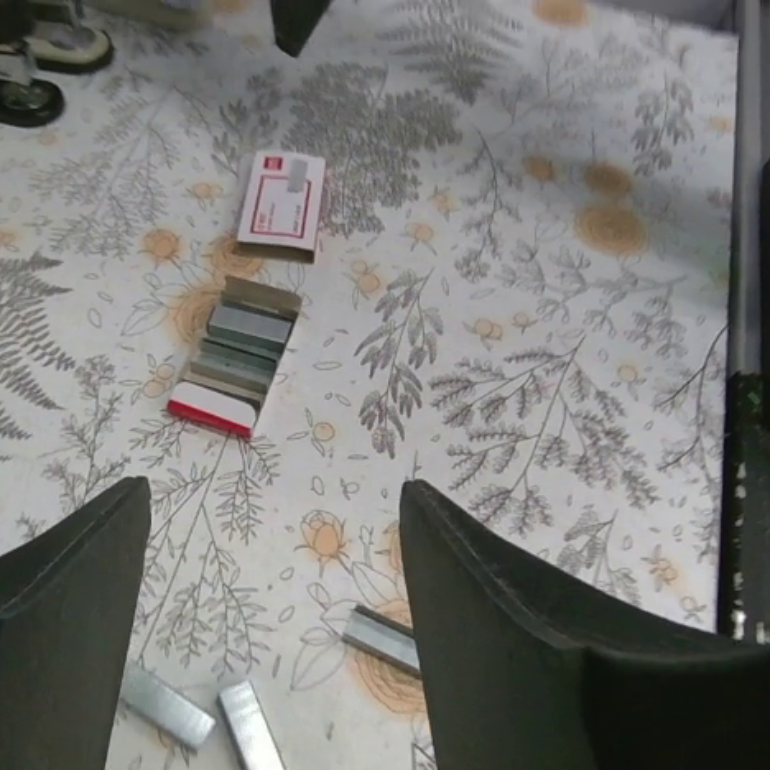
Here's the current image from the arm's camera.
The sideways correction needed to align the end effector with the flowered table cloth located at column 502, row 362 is 103 mm right.
